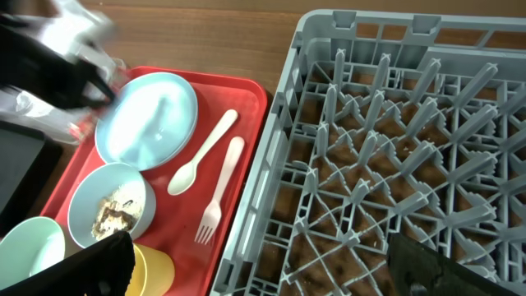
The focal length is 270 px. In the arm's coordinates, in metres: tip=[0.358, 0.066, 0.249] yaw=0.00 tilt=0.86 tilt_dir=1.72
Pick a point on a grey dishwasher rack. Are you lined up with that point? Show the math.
Grey dishwasher rack: at (283, 177)
Going straight down, the gripper lands at: (295, 259)
Error right in the picture ≈ -0.011 m
Error up in the picture ≈ 0.102 m
Picture right, in the arm's axes = (cos(yaw), sin(yaw)) = (cos(0.00), sin(0.00)) = (1.000, 0.000)
Picture up, in the arm's axes = (-sin(yaw), cos(yaw)) = (0.000, 1.000)
Move = error right · picture right + error up · picture up = -0.011 · (1.000, 0.000) + 0.102 · (0.000, 1.000) = (-0.011, 0.102) m
Target = tip + move = (0.358, 0.066) + (-0.011, 0.102) = (0.347, 0.168) m
Distance to move = √((-0.011)² + 0.102²) = 0.103 m
Lined up (within 0.02 m)? 0.103 ≥ 0.02, so no
